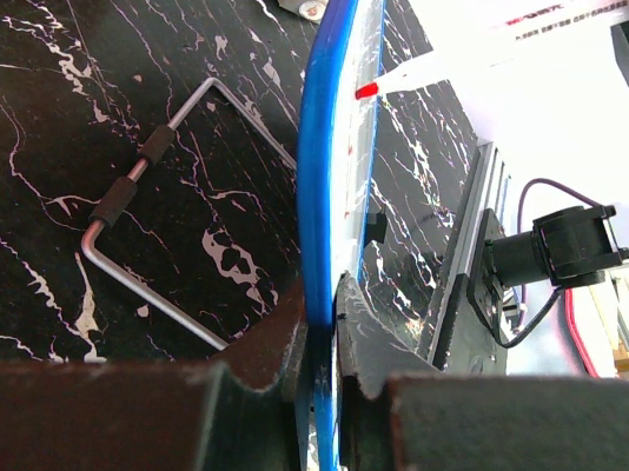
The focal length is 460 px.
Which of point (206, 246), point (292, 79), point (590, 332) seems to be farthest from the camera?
point (590, 332)

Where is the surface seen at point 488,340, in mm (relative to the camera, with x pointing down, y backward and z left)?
(119, -512, -196)

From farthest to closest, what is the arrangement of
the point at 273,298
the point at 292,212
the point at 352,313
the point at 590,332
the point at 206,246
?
1. the point at 590,332
2. the point at 292,212
3. the point at 273,298
4. the point at 206,246
5. the point at 352,313

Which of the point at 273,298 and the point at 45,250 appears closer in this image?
the point at 45,250

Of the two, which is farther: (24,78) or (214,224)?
(214,224)

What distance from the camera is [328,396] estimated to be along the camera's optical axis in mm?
124

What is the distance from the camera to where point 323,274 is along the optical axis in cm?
9.5

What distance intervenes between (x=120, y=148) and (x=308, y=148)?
0.180 meters

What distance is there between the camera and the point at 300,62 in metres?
0.381

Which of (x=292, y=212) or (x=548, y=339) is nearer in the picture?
(x=292, y=212)

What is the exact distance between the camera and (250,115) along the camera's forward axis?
30.9 cm

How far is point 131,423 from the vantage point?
0.032 metres

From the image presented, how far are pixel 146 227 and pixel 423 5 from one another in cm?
66.3

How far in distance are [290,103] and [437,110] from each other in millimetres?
339

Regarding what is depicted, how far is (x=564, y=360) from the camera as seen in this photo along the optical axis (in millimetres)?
751

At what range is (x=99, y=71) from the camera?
23.1cm

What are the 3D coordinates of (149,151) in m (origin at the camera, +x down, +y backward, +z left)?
(-0.043, -0.236, 0.085)

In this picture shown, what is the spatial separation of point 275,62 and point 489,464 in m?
0.357

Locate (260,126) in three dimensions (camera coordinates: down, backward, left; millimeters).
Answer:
(-75, -316, 37)

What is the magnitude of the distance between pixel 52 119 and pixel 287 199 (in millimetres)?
152

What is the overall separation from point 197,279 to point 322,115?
18.1cm

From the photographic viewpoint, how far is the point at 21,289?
0.580ft

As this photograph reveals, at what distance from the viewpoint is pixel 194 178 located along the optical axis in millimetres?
258
